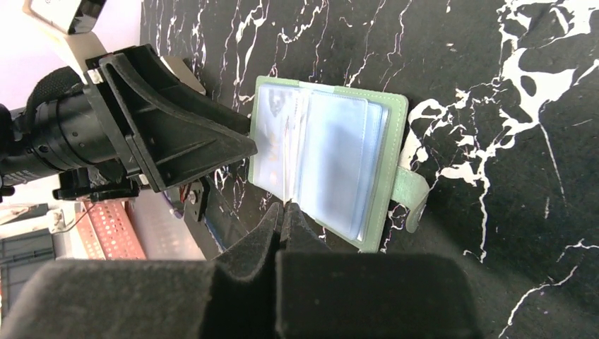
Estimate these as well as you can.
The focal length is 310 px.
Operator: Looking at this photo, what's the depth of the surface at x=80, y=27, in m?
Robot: around 0.205 metres
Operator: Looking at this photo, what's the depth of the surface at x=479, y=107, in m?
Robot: around 0.151 metres
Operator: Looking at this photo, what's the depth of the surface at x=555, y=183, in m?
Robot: around 0.131 metres
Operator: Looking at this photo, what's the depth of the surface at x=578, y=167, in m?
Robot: around 0.125 metres
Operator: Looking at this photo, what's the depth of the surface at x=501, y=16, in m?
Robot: around 0.139 metres
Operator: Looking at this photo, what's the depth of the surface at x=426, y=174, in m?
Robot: around 0.176 metres
